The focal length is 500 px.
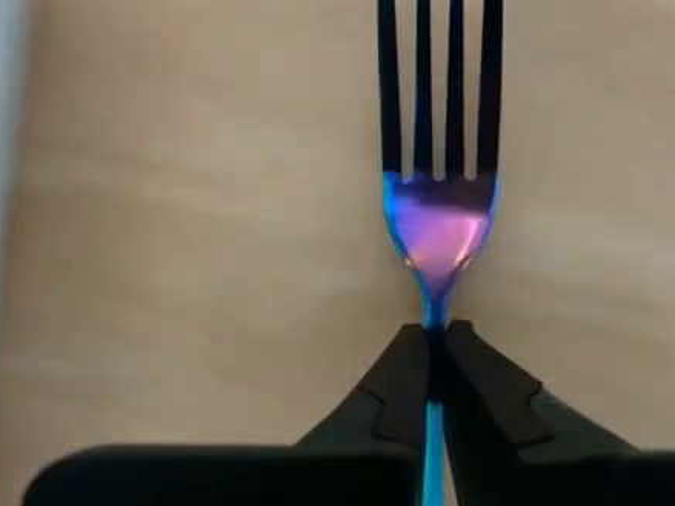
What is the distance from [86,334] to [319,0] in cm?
9.6

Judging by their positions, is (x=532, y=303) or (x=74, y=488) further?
(x=532, y=303)

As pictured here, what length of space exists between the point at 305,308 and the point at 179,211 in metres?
0.04

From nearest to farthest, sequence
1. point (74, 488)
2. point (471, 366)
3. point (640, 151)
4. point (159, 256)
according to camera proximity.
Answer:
1. point (74, 488)
2. point (471, 366)
3. point (640, 151)
4. point (159, 256)

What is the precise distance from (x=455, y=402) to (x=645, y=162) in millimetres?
67

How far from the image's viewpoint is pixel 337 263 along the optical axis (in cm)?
11.5

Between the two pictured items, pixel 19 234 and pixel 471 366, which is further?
pixel 19 234

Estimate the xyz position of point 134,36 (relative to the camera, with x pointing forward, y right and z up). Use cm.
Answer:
(11.8, -4.6, 4.9)

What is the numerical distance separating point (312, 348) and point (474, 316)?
3.8 centimetres

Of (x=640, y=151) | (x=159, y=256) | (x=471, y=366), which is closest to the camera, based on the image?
(x=471, y=366)

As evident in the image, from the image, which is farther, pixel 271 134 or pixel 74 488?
pixel 271 134

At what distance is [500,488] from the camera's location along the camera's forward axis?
0.06 m

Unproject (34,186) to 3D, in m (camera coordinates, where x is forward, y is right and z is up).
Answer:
(0.126, -0.072, 0.016)

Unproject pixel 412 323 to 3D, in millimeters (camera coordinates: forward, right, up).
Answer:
(104, 16, -15)

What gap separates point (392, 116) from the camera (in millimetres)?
102

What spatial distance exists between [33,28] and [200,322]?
0.08 meters

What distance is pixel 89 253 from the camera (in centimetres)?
12.5

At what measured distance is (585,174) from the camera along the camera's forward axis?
0.10m

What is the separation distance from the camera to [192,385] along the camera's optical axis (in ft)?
0.41

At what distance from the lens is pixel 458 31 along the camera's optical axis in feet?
0.32

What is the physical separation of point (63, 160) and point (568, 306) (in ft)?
0.40

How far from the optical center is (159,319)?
12.4cm

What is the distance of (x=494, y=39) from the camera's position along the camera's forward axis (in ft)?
0.32
